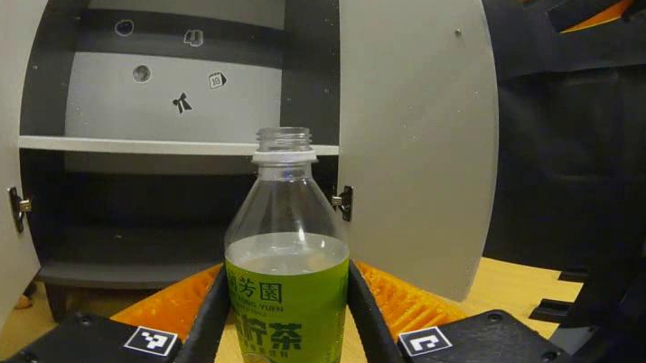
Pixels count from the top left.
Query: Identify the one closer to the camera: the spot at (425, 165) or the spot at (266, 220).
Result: spot at (266, 220)
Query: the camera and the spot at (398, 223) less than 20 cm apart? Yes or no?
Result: No.
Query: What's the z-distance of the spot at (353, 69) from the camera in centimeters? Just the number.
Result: 41.2
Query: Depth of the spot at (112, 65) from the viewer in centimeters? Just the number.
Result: 42.4
